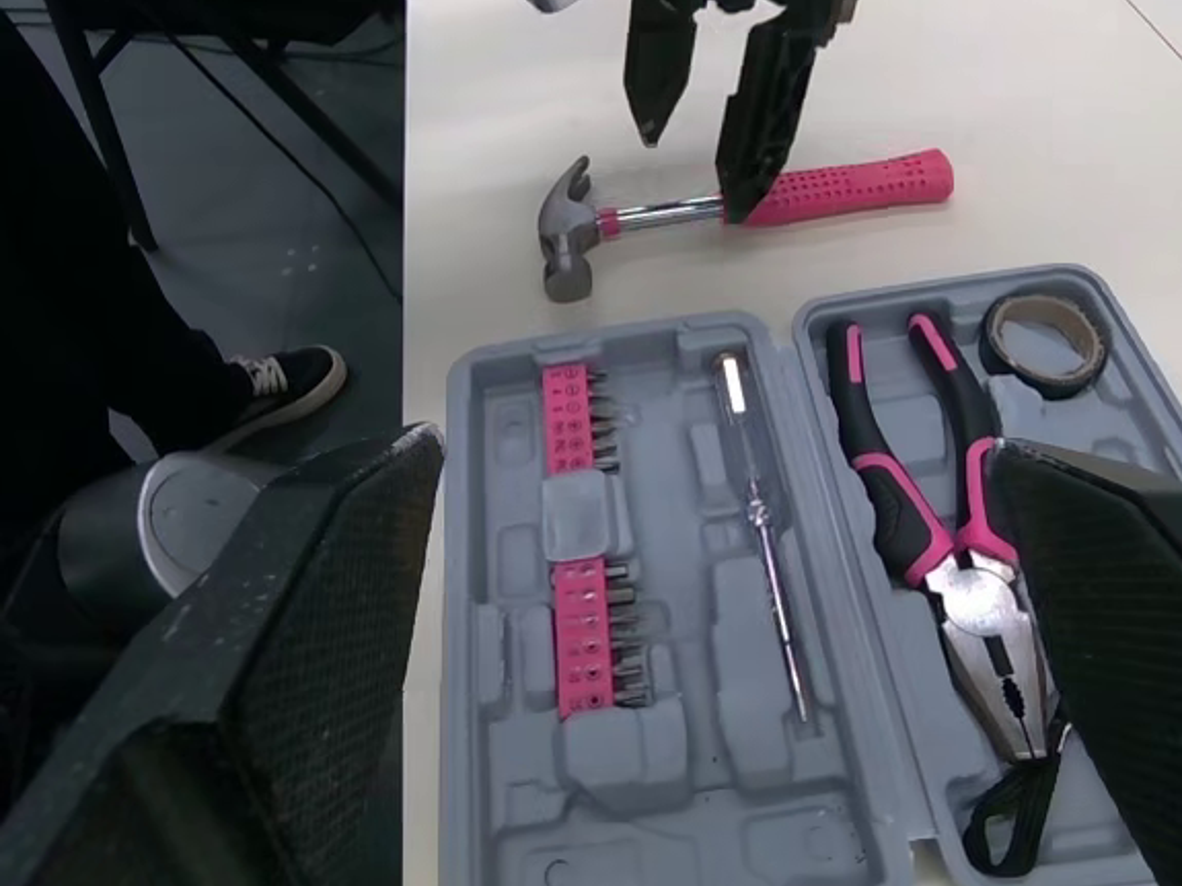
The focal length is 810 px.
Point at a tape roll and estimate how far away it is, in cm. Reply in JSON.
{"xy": [1084, 331], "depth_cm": 29.0}
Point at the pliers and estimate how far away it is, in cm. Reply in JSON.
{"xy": [967, 570], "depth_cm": 24.0}
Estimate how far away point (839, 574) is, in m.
0.242
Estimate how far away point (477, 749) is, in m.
0.229
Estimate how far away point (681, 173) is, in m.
0.372
